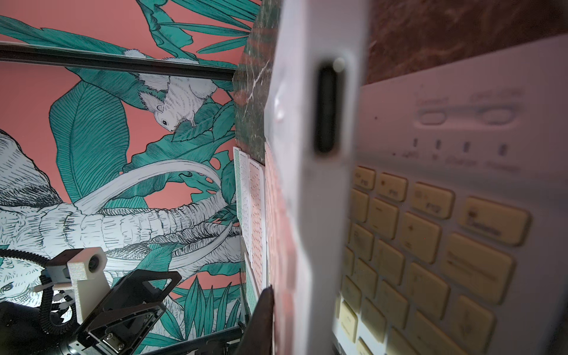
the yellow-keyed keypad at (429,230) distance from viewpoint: 7.3 cm
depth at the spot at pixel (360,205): 10.6 cm
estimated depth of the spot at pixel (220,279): 83.7 cm
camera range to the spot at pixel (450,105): 6.4 cm
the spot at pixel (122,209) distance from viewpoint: 67.2 cm
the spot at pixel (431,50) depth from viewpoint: 7.2 cm
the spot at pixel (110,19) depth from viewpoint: 40.1 cm
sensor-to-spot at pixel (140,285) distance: 30.9 cm
